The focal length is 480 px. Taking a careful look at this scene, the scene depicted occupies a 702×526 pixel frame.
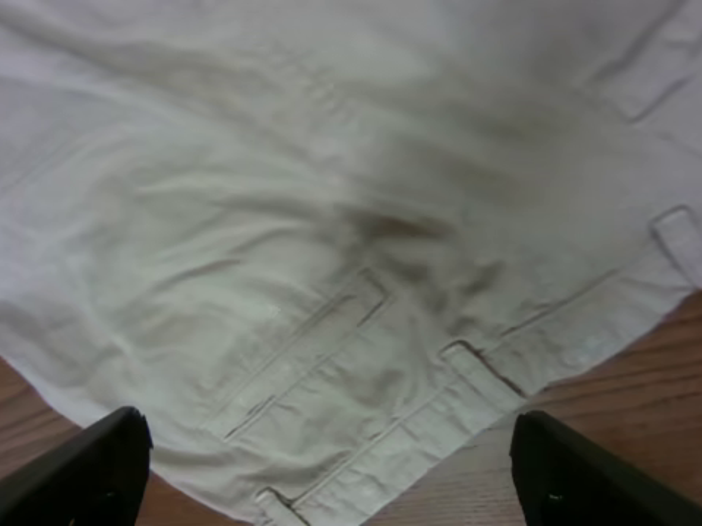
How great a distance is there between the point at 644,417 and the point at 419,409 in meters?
0.111

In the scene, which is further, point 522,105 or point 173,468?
point 173,468

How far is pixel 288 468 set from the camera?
0.288m

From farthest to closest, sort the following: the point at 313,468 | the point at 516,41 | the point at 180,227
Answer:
the point at 313,468, the point at 180,227, the point at 516,41

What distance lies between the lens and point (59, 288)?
0.895 ft

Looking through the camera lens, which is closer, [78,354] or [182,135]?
[182,135]

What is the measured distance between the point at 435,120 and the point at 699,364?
0.169 metres

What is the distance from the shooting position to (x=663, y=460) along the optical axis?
9.82 inches

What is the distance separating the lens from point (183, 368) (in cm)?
27.8

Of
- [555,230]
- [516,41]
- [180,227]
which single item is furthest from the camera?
[180,227]

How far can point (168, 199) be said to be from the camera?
242mm

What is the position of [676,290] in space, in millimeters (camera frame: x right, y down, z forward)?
(146, 12, 219)

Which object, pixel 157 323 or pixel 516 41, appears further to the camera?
pixel 157 323

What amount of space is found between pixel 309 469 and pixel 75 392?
0.159 metres

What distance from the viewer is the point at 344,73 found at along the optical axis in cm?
20.9

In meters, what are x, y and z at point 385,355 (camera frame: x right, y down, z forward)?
(0.018, 0.049, 0.254)

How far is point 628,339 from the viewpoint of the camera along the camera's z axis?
230mm

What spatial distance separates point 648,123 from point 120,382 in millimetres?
310

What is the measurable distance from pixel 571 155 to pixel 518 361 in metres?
0.103

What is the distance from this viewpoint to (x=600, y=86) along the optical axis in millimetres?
196

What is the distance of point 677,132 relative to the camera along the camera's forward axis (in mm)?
198

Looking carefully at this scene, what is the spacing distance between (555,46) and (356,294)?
0.461ft

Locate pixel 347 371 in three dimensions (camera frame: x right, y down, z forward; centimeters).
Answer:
(-0.2, 6.0, 26.1)
